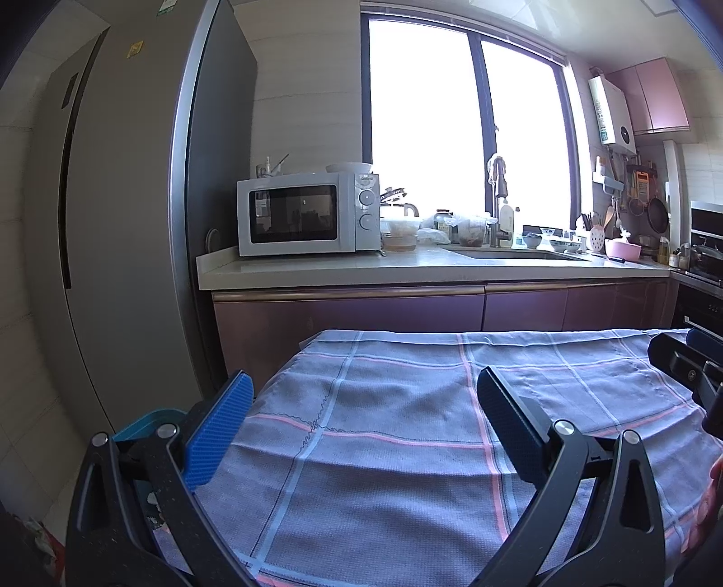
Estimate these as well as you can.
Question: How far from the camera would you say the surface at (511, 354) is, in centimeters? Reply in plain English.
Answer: It's about 37.6 centimetres away.

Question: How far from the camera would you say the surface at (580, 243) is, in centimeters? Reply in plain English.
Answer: It's about 115.4 centimetres away.

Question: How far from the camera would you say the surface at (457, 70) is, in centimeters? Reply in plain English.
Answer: It's about 112.0 centimetres away.

